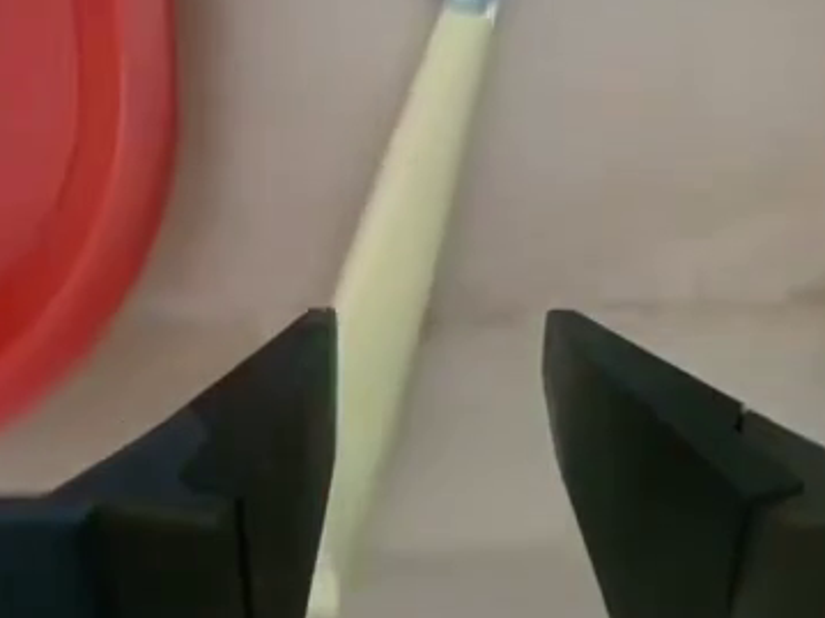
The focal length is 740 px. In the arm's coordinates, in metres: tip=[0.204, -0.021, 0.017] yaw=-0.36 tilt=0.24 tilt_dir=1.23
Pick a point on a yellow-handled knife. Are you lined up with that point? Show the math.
Yellow-handled knife: pixel (384, 290)
Going straight down, the gripper lands at: (439, 293)
Gap right in the image ≈ -0.010 m
Gap up in the image ≈ 0.002 m
Image right, in the arm's axes = (cos(yaw), sin(yaw)) = (cos(-0.36), sin(-0.36)) = (0.936, -0.352)
Image up, in the arm's axes = (-sin(yaw), cos(yaw)) = (0.352, 0.936)
Move = gap right × image right + gap up × image up = -0.010 × (0.936, -0.352) + 0.002 × (0.352, 0.936) = (-0.009, 0.005) m
Target = tip + move = (0.204, -0.021) + (-0.009, 0.005) = (0.195, -0.016) m
Distance to move = √((-0.009)² + 0.005²) = 0.010 m
Lined up (within 0.02 m)? 0.010 < 0.02, so yes
